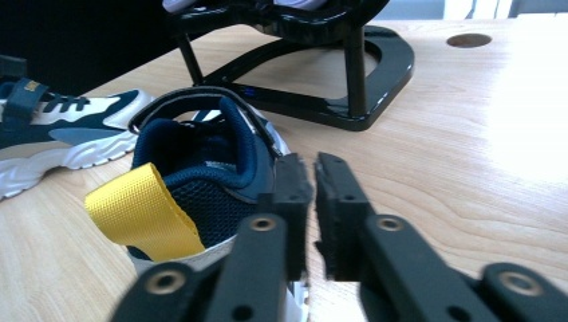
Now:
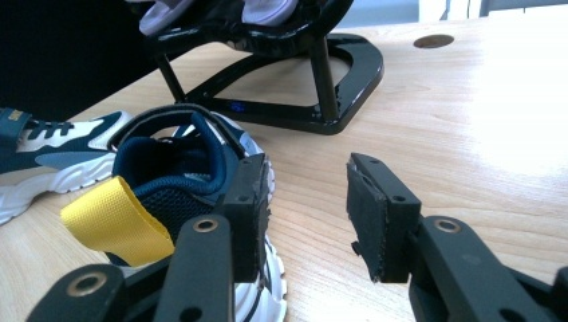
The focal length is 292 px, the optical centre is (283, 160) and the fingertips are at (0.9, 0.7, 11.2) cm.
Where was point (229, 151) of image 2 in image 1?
[260, 142]
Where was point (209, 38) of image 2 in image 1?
[237, 19]
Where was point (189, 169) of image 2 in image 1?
[210, 157]
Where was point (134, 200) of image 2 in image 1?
[165, 191]
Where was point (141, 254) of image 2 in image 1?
[166, 249]
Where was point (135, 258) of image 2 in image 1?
[159, 253]
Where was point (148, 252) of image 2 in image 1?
[173, 248]
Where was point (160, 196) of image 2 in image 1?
[191, 188]
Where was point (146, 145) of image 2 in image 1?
[169, 128]
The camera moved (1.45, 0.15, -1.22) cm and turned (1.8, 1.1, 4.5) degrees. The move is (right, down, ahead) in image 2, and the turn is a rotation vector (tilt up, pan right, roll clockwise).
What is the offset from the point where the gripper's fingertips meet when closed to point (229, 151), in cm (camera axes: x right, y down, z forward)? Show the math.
Same point in image 1: (260, 142)
Lens distortion: small
Corrected for the turn = (260, 142) rotated by (-1.8, -1.1, -4.5) degrees = (253, 153)
Parallax in x = 253 - 229 = 24 px
Pixels from centre = 253 - 283 = -30 px
Depth = (focal length × move right - pixels from centre × move ahead) / parallax = (292 × 1.45 - (-30) × (-1.22)) / 24 = (423.4 - 36.6) / 24 = 386.8 / 24 = 16.1 cm
Right of the camera = (x - centre x) × depth / focal length = (229 - 283) × 16.1 / 292 = -3.0 cm
Down from the camera = (y - centre y) × depth / focal length = (151 - 160) × 16.1 / 292 = -0.5 cm
From the fingertips = (right, down, depth) - fingertips = (-3.0, -0.5, 16.1) - (0.9, 0.7, 11.2) = (-3.9, -1.2, 4.9) cm
If I closed now, would that point be between the fingertips? no
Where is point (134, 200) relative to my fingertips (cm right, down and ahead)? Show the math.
Same point in image 1: (165, 191)
Lens distortion: small
Corrected for the turn = (165, 191) rotated by (-1.8, -1.1, -4.5) degrees = (161, 210)
Parallax in x = 161 - 134 = 27 px
Pixels from centre = 161 - 283 = -122 px
Depth = (focal length × move right - pixels from centre × move ahead) / parallax = (292 × 1.45 - (-122) × (-1.22)) / 27 = (423.4 - 148.84) / 27 = 274.56 / 27 = 10.2 cm
Right of the camera = (x - centre x) × depth / focal length = (134 - 283) × 10.2 / 292 = -5.2 cm
Down from the camera = (y - centre y) × depth / focal length = (200 - 160) × 10.2 / 292 = 1.4 cm
From the fingertips = (right, down, depth) - fingertips = (-5.2, 1.4, 10.2) - (0.9, 0.7, 11.2) = (-6.1, 0.7, -1.0) cm
If I closed now, would that point be between the fingertips? no
